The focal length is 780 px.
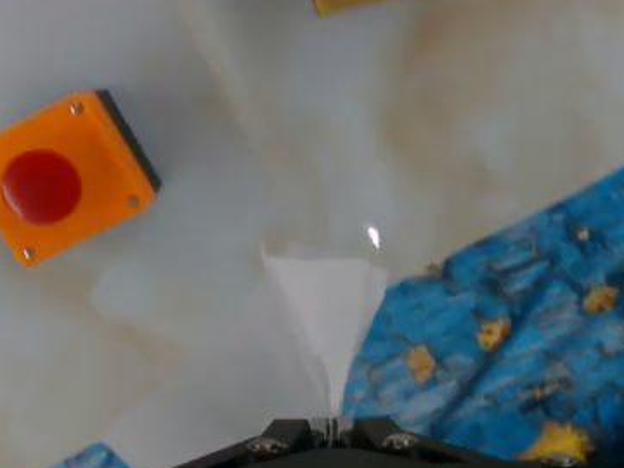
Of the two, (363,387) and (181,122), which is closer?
(181,122)

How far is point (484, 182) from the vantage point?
1.659ft

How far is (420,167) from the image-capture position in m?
0.501

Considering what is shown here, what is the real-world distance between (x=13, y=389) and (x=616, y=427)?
16.39 inches

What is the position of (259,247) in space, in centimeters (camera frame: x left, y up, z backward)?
(3.4, -0.8, -51.0)

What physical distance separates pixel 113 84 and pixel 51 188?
97 millimetres

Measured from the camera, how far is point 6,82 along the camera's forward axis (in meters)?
0.478

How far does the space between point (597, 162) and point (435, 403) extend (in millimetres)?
195

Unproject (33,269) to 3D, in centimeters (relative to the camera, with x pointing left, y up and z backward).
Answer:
(17.8, -2.3, -50.8)

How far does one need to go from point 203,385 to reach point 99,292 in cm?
9.3

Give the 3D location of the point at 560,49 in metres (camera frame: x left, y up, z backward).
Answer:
(-0.156, 0.116, -0.486)

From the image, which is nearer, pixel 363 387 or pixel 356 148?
pixel 356 148

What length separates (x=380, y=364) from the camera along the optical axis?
1.750 feet

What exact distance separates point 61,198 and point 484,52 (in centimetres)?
26.6

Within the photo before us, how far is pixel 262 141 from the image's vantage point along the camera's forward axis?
1.618 ft

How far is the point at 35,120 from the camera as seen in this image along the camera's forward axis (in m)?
0.423

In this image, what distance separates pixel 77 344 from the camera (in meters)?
0.522

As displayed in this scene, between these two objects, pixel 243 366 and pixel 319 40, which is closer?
pixel 319 40

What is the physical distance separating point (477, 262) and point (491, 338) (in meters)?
0.055

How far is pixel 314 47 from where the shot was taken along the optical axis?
1.575 feet

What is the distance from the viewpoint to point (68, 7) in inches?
18.44
